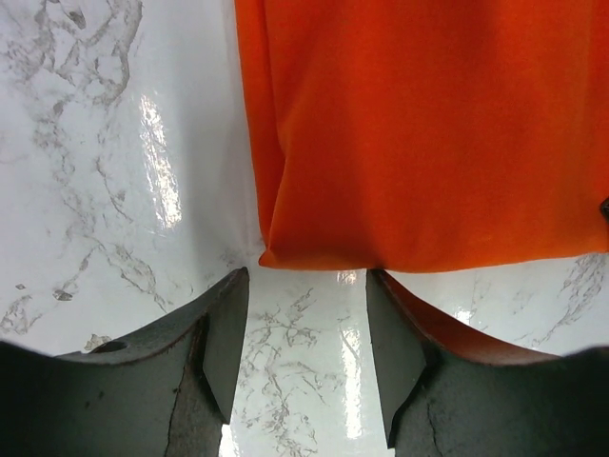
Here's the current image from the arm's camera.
- Assess if the spot at pixel (459, 57) is at a larger distance from the camera than the spot at pixel (135, 439).
a. Yes
b. No
- a
- The spot at pixel (568, 171) to the spot at pixel (244, 358), how far?
a. 15.0cm
b. 7.1cm
- a
- Looking at this photo, what's the depth of the spot at pixel (244, 358)?
a. 29.8cm
b. 16.8cm
- b
- The spot at pixel (568, 171) is how far from the camera?
a. 21.9cm
b. 13.3cm
- b
- the spot at pixel (222, 315) or the spot at pixel (88, 289) nearer to camera
a. the spot at pixel (88, 289)
b. the spot at pixel (222, 315)
- b
- Estimate the distance between the camera and the spot at pixel (259, 77).
a. 8.0cm
b. 12.0cm
- b
- How much distance lies between the spot at pixel (135, 439) and the spot at pixel (88, 289), point to point?
a. 4.9cm
b. 10.2cm
- b
